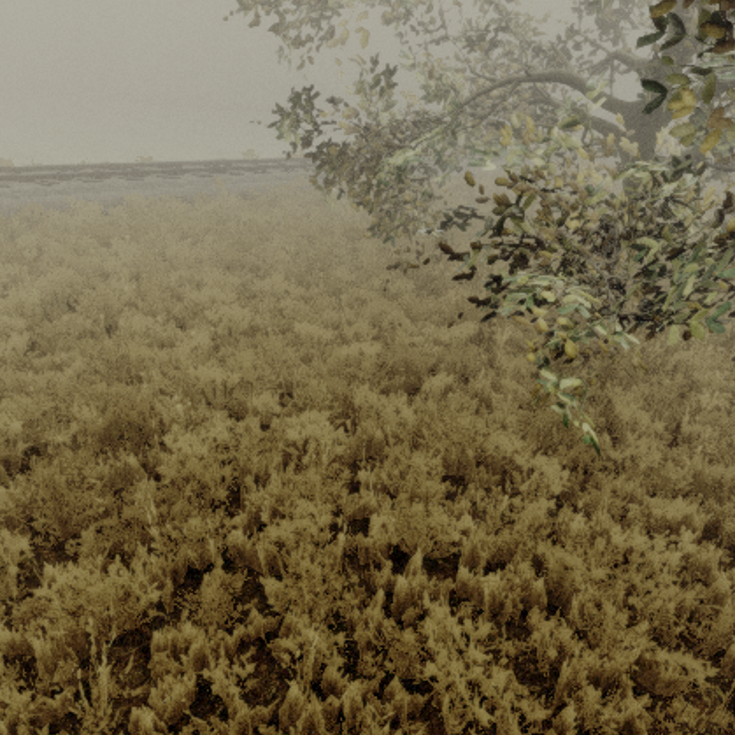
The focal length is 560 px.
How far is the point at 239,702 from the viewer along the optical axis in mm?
3420

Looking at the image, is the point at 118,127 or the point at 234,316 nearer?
the point at 234,316

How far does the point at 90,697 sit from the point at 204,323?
6.04 meters

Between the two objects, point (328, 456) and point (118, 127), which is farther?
point (118, 127)

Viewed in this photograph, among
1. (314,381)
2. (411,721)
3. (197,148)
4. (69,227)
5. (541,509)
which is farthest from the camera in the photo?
(197,148)

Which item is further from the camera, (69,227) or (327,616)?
(69,227)

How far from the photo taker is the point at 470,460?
19.3 ft

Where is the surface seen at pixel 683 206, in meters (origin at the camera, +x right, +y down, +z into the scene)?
(3.65, -1.83, 6.52)

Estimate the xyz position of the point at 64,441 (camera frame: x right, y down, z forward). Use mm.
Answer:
(-3052, 769, 5745)

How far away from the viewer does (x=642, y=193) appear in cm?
601

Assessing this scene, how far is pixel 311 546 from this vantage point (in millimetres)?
4513

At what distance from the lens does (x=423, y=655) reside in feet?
12.1

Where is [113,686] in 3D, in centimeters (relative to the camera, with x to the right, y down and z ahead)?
(-173, 218, 370)

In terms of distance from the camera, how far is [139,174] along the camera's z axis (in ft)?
60.7

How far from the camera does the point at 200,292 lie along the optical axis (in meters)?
10.0

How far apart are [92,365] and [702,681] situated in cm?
713

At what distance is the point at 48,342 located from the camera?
806 centimetres

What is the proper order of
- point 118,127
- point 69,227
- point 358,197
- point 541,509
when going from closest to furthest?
point 541,509 < point 358,197 < point 69,227 < point 118,127

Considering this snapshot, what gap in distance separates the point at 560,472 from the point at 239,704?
3528 mm

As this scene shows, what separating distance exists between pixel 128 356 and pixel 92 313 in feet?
7.57

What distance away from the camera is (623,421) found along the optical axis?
6509mm

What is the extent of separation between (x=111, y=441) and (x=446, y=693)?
4639mm
